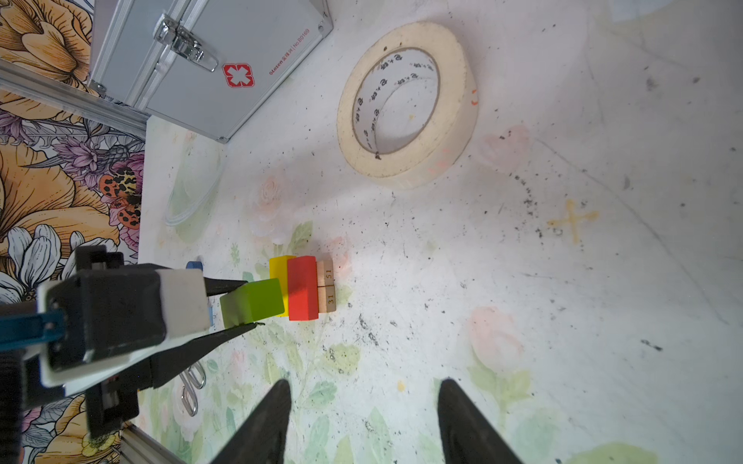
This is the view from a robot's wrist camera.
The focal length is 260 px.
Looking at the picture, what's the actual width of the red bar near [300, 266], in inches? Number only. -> 1.2
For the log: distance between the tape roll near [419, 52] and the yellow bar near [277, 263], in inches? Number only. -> 9.0
